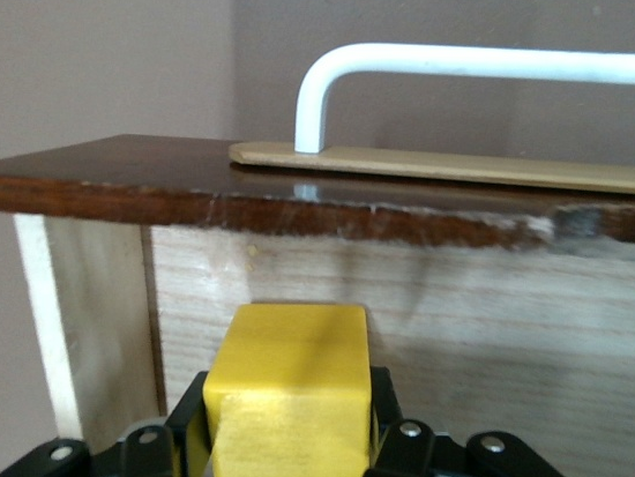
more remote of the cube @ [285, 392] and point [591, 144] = point [591, 144]
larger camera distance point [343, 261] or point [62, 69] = point [62, 69]
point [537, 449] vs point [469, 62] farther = point [537, 449]
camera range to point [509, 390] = 18.4 centimeters
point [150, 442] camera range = 11.2 centimeters
